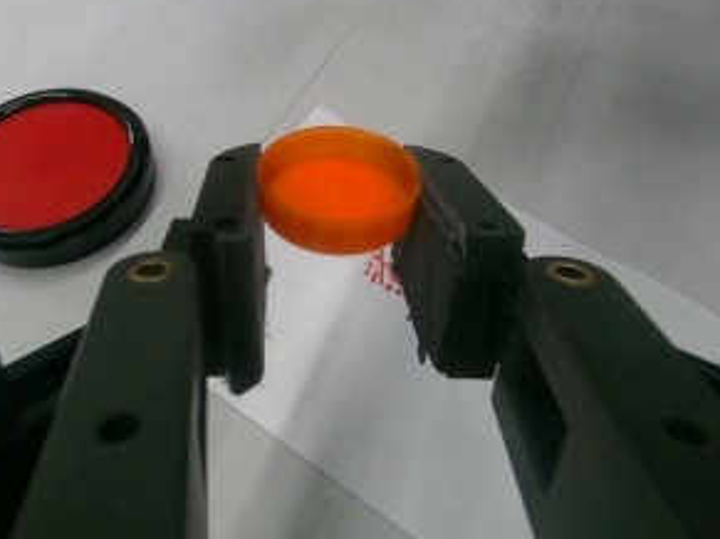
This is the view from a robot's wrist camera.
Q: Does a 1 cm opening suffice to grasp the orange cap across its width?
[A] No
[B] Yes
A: [A] No
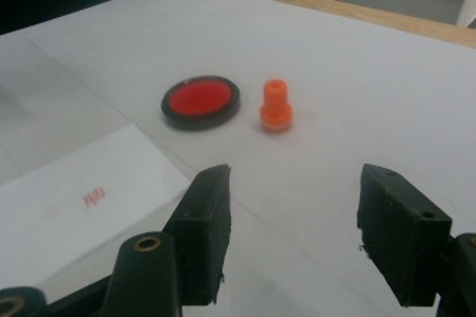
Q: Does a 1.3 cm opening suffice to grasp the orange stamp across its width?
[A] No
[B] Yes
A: [A] No
